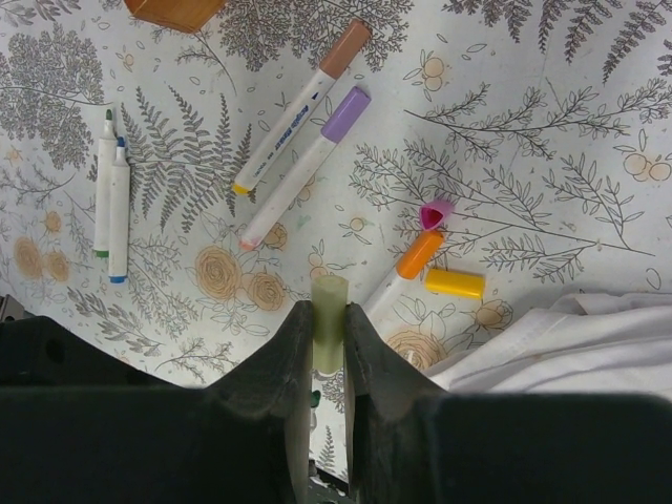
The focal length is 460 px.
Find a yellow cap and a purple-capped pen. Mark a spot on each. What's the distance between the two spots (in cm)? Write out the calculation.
Yellow cap: at (446, 282), depth ~ 24.5 cm
Purple-capped pen: at (356, 100), depth ~ 24.5 cm
Difference in the image plane ~ 11.0 cm
Depth difference = 24.5 - 24.5 = 0.0 cm
Distance = sqrt(difference in the image plane**2 + depth difference**2) = sqrt(11.0**2 + 0.0**2) = 11.0 cm
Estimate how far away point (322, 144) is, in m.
0.256
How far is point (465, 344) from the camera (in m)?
0.258
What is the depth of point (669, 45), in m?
0.191
